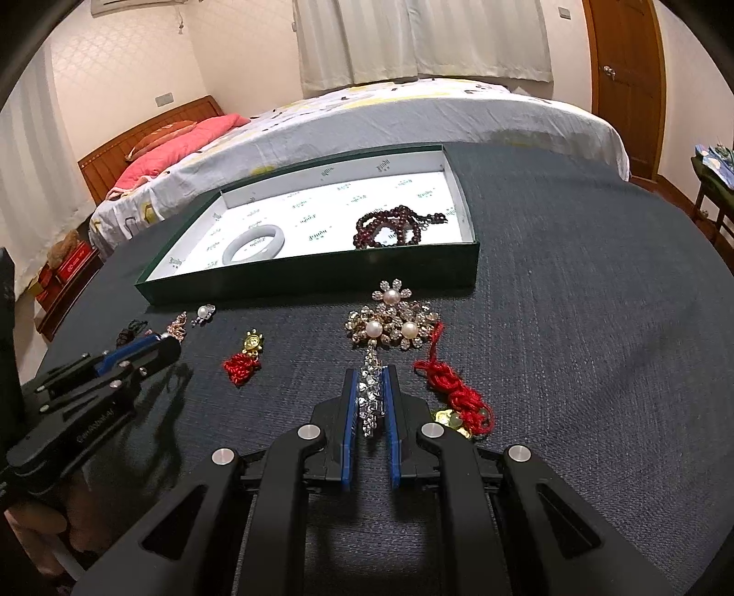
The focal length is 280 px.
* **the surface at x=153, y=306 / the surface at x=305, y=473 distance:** 0.298 meters.
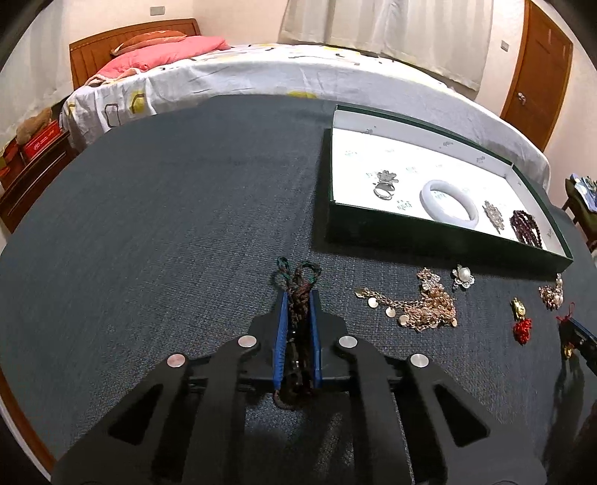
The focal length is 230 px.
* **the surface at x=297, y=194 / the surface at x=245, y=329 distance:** 0.116 meters.
